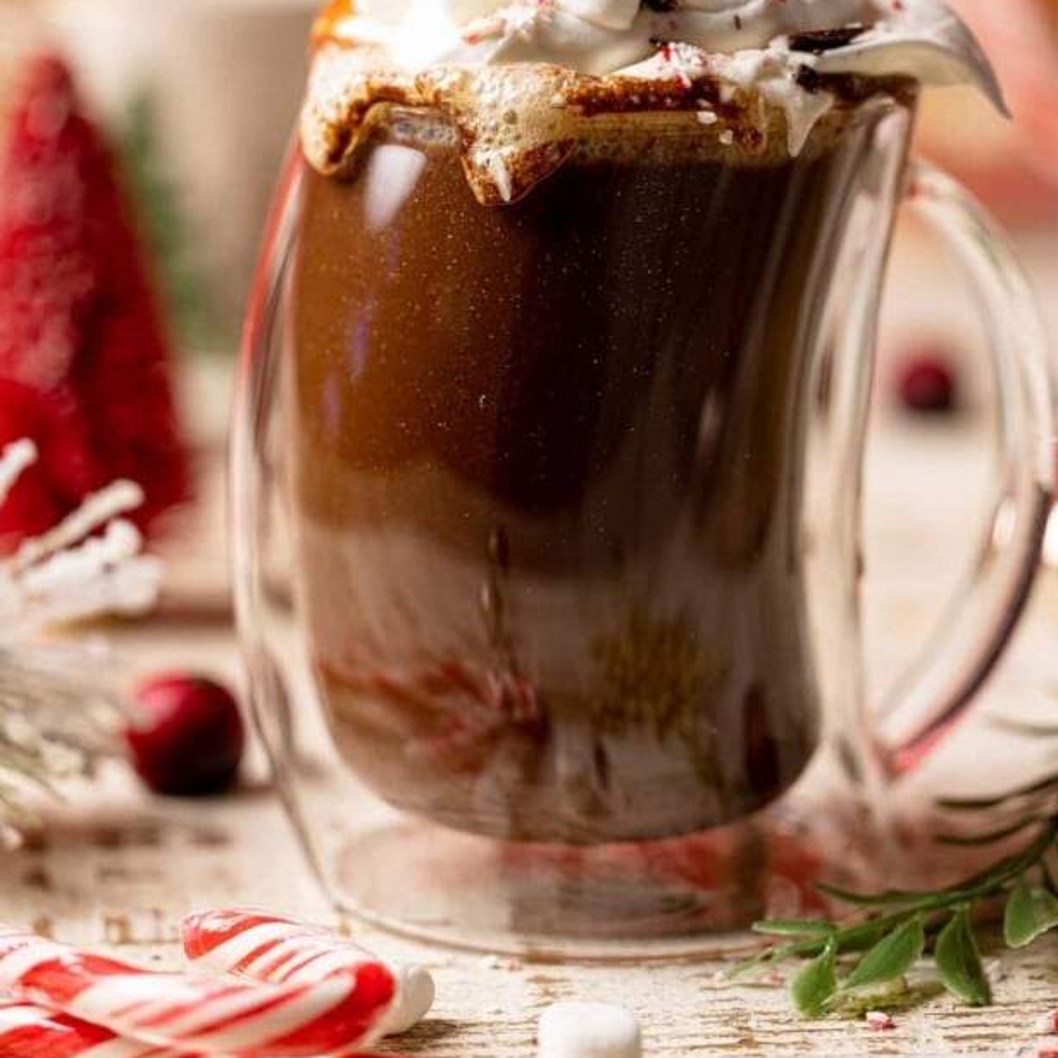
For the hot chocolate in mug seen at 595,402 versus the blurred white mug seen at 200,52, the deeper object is the blurred white mug.
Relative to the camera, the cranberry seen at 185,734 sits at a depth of 20.2 in.
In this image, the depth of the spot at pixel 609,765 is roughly 17.9 in.
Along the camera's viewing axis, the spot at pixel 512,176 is 17.0 in out.
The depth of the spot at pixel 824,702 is 19.4 in.
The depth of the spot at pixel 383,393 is 17.8 in.
